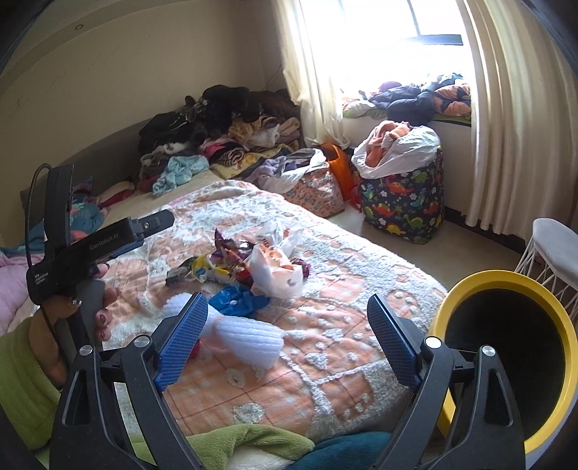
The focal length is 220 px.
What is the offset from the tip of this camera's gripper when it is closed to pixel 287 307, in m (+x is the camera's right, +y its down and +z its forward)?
(-0.002, 0.057, 0.155)

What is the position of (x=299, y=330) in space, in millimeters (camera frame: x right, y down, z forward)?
(14, 110, 246)

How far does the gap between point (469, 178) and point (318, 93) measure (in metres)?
1.216

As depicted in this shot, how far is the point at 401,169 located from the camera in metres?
0.914

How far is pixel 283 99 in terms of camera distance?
1.704m

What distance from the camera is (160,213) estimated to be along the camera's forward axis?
0.627ft

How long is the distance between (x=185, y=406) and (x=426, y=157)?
116.0cm

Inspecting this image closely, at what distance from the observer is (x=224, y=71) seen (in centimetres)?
193.8

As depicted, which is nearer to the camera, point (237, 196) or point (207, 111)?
point (237, 196)

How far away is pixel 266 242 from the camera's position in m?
0.347

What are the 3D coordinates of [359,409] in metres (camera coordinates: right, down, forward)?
(0.076, 0.181, 0.172)

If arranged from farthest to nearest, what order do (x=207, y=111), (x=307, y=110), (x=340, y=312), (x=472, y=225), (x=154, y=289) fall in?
(x=307, y=110), (x=207, y=111), (x=472, y=225), (x=154, y=289), (x=340, y=312)

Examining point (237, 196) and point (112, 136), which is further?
point (112, 136)

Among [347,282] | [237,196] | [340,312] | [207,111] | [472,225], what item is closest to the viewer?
[340,312]

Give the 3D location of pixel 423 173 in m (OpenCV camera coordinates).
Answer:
(0.644, -0.303, 0.882)

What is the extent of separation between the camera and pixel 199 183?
42.86 inches

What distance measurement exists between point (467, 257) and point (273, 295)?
1163 millimetres

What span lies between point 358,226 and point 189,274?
1184 mm

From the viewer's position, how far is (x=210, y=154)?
1588 millimetres

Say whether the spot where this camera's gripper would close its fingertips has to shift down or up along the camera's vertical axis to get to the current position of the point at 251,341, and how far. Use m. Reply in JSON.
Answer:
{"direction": "down", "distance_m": 0.066}

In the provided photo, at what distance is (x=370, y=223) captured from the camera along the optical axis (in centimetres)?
130.6

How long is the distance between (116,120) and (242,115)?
58.49 inches

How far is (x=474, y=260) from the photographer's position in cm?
85.9

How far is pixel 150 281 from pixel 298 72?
1940mm

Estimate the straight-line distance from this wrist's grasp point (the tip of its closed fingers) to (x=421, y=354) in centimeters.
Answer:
8.2

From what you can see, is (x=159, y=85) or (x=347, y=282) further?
(x=159, y=85)

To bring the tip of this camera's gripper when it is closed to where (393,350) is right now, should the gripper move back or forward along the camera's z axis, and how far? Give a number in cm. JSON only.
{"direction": "back", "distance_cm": 5.1}
